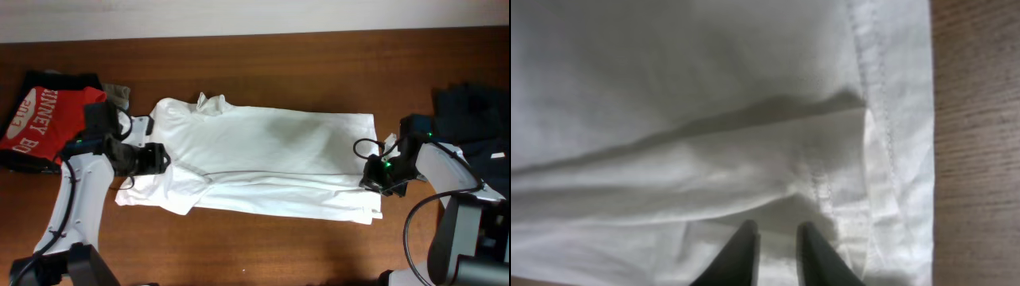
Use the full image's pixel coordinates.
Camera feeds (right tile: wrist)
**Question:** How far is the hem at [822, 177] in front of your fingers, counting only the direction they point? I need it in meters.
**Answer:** 0.021 m

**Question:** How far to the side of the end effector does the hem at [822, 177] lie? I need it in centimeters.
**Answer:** right 1.8 cm

